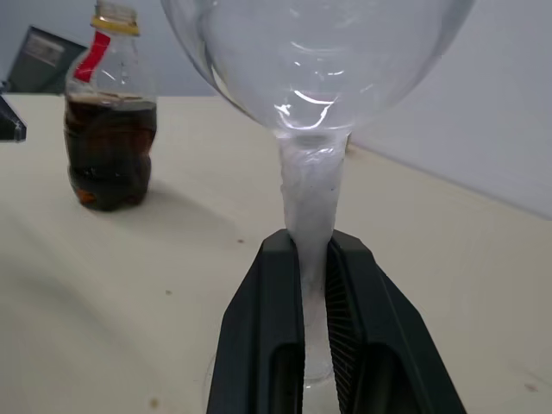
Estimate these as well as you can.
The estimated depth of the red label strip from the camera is 9.8 in.
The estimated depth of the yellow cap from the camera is 9.9 in.
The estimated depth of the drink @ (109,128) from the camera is 10.1 in.
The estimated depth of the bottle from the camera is 9.9 in.
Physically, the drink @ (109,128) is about 3.6 in in length.
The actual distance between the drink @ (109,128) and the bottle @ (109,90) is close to 1.1 in.
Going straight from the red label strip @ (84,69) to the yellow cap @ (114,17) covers 1.8 in.
